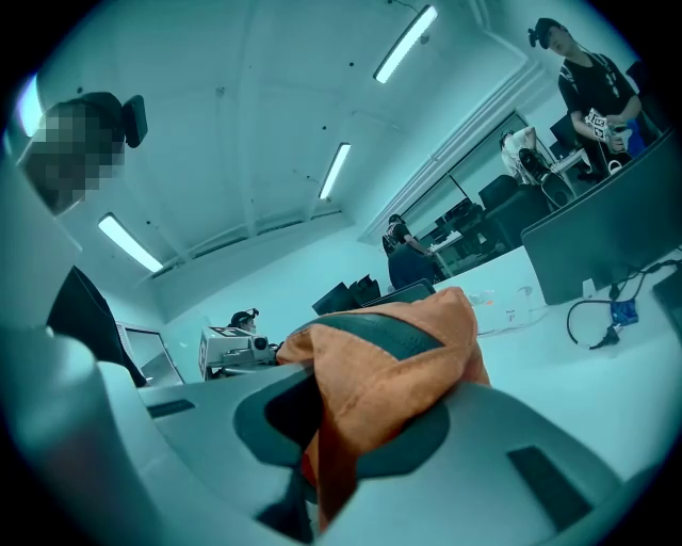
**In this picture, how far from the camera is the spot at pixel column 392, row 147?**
2.594 m

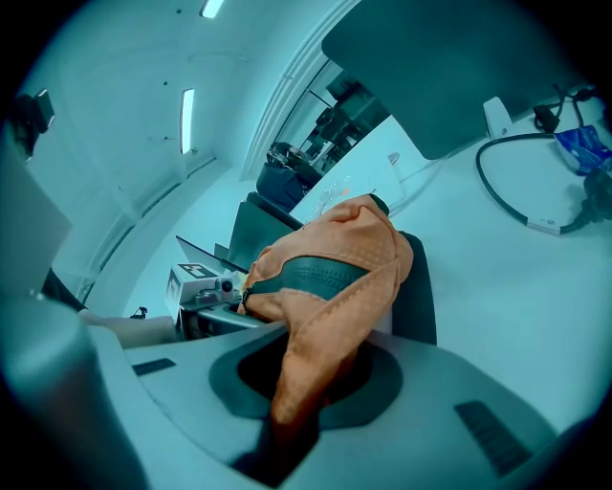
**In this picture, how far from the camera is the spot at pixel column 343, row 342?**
0.063 m

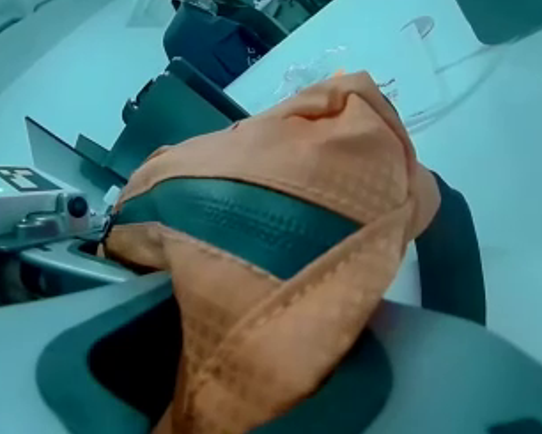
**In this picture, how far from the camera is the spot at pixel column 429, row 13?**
0.317 m

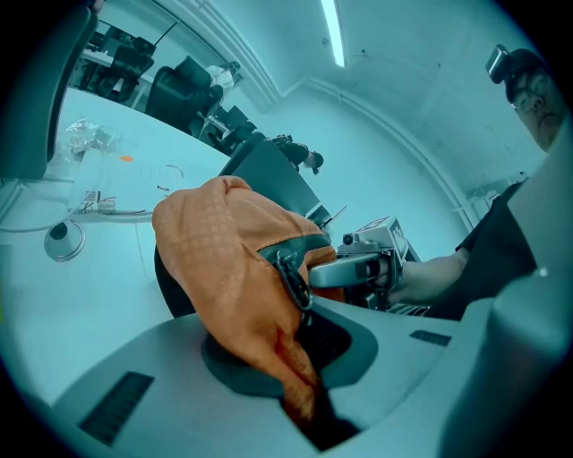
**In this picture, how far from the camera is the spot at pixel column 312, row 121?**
2.159 m

